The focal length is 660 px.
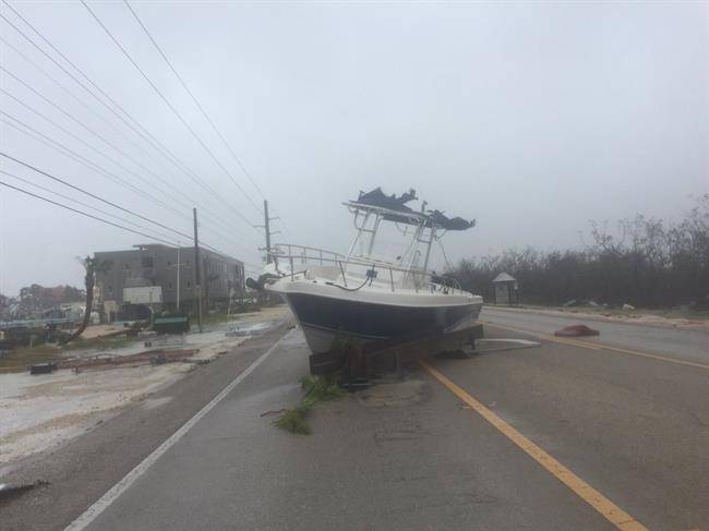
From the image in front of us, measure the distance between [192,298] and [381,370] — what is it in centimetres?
5568

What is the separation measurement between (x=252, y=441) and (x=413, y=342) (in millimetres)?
5172

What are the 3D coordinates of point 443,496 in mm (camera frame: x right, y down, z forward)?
(651, 1694, 4809)

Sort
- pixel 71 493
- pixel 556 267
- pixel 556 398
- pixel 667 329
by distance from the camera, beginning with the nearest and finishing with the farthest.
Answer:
pixel 71 493 → pixel 556 398 → pixel 667 329 → pixel 556 267

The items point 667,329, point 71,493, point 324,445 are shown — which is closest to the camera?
point 71,493

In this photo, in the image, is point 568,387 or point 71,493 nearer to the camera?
point 71,493

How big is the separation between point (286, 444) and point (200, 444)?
1001 millimetres

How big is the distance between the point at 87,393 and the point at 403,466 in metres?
8.66

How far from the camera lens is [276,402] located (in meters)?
9.44

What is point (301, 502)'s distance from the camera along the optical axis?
4.90m

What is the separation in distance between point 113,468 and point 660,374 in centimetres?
751

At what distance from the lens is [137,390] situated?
40.4 ft

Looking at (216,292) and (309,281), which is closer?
(309,281)

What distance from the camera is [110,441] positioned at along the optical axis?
7664 millimetres

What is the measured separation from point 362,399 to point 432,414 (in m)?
1.64

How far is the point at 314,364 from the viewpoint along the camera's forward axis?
10.2 meters

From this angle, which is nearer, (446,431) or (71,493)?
(71,493)

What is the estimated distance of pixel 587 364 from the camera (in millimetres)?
11023

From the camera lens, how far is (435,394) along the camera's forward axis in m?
9.17

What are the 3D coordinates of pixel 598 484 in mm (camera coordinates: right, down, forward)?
(1790, 1610, 4820)

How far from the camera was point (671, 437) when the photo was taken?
6.01 m

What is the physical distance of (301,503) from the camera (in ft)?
16.0

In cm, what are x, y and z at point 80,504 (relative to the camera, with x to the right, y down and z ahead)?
(-219, 190, 523)
